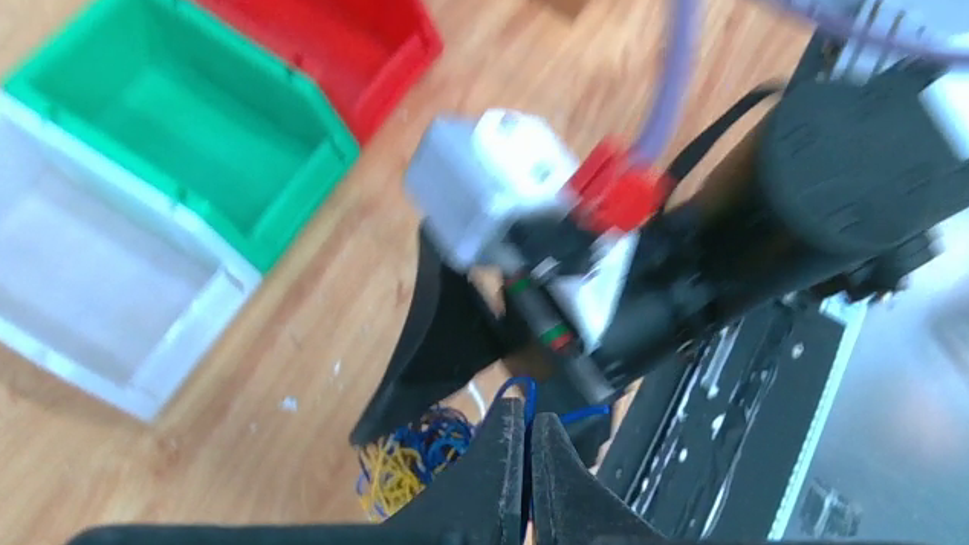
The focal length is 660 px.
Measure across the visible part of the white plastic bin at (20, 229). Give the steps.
Real span ≈ 12.1 cm
Edge pixels: (1, 340), (113, 164)
Apparent span = √((113 − 1)² + (340 − 164)²) = 209 px
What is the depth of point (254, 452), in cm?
45.8
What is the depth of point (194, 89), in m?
0.50
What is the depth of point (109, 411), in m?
0.44
